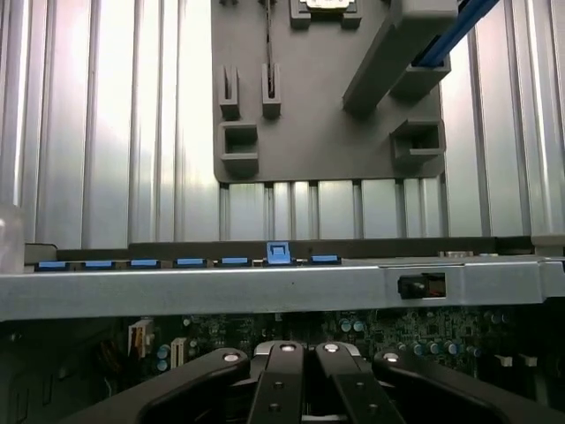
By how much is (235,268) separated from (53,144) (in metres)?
0.27

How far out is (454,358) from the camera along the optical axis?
0.29 meters

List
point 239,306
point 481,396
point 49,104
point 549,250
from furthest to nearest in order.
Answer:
point 49,104 → point 549,250 → point 239,306 → point 481,396

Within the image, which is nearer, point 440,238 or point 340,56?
point 440,238

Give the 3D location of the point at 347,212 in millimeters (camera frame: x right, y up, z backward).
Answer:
(60, 4, -316)

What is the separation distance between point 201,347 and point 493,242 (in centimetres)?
26.4

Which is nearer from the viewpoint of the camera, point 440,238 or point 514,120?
point 440,238

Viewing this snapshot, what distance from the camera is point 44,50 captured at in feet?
1.07

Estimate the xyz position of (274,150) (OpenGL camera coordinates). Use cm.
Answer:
(-0.6, 6.0, -31.6)

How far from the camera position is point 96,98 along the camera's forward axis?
321mm

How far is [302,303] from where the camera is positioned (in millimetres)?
137

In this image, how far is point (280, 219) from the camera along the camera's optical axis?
1.028 feet

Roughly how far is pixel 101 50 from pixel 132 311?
11.70 inches

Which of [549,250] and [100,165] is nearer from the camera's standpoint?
[549,250]

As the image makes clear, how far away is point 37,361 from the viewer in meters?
0.17

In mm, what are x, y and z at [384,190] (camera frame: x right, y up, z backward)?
(95, 24, -321)

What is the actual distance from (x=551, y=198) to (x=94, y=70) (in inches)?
17.68

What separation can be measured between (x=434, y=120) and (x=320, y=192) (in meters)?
0.11

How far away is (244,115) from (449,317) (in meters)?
0.25

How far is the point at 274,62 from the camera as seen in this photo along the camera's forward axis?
322mm

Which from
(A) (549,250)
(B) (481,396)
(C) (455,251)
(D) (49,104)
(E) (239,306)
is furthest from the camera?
(D) (49,104)

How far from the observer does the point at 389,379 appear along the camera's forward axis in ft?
0.31

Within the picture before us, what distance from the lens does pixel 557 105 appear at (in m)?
0.34
